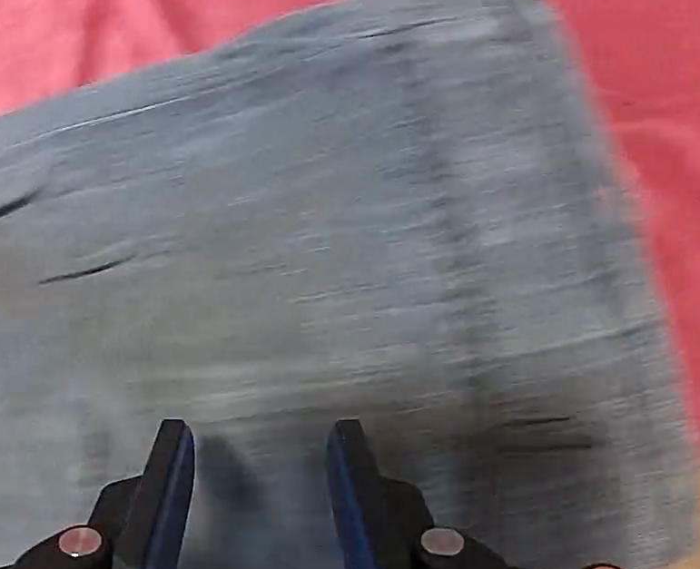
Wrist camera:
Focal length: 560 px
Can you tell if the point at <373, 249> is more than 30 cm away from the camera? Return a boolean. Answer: False
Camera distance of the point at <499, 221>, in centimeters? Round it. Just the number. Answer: 14
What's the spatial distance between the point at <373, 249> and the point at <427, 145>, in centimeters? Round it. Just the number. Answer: 3
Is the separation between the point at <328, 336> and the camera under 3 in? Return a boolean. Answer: False
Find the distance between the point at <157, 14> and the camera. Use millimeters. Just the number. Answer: 219
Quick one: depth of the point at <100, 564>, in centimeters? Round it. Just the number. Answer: 7
